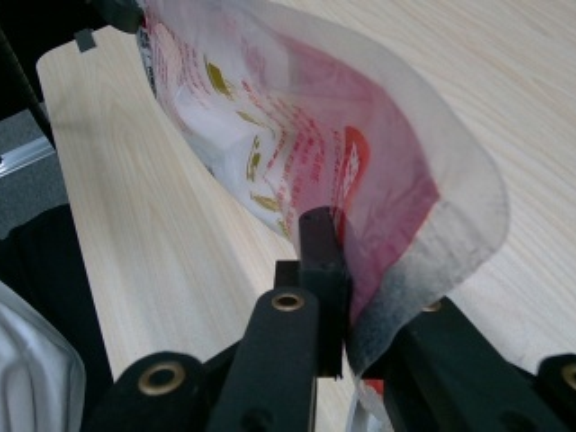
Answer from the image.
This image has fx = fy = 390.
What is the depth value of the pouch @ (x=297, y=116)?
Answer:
11.8 centimeters
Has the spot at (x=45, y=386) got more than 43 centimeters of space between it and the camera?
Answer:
no
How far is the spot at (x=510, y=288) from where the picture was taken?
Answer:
26.3 centimeters
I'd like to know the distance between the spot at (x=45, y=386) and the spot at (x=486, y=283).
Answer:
35.1 centimeters
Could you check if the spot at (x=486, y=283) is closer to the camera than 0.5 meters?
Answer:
yes
